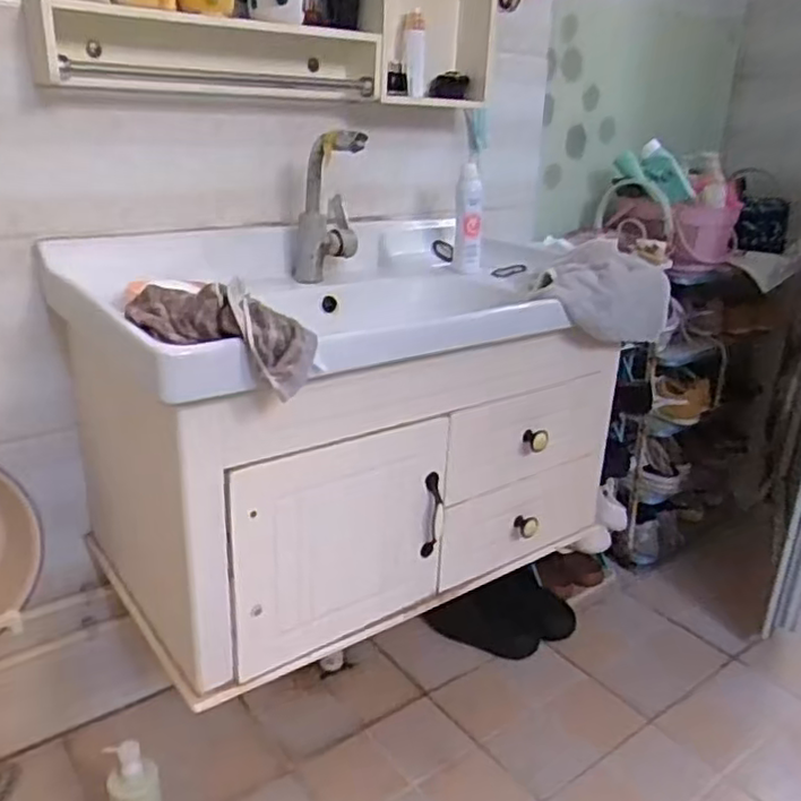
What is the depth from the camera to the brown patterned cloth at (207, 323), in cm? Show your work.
Edge pixels: (133, 283), (313, 369)
True span across the view ≈ 21.5 cm
Span in pixels = √((313 − 133)² + (369 − 283)²) = 199 px
Focal length ≈ 730 px
Distance = focal length × true span ÷ span in pixels = 730 × 21.5 ÷ 199 = 78.9 cm
